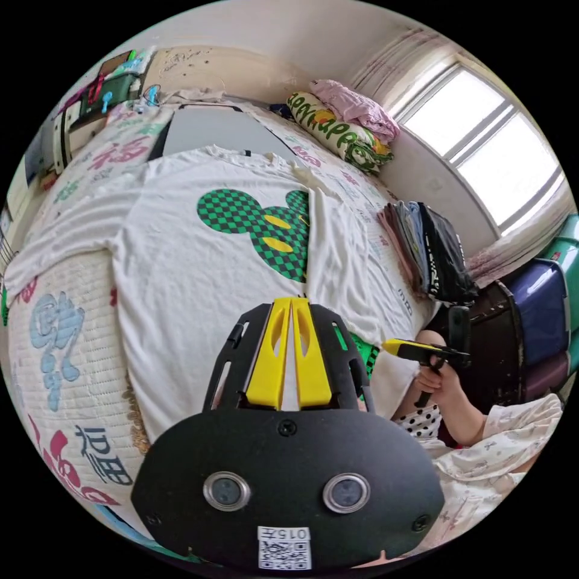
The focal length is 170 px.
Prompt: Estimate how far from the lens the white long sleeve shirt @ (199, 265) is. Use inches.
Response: 11.7 in

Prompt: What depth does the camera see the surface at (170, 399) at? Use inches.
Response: 7.7 in

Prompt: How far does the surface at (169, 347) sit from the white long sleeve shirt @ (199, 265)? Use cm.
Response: 15.9 cm

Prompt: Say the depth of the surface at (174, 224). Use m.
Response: 0.302 m

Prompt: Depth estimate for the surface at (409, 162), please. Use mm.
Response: 1260 mm

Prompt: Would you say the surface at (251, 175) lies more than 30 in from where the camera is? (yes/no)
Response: no

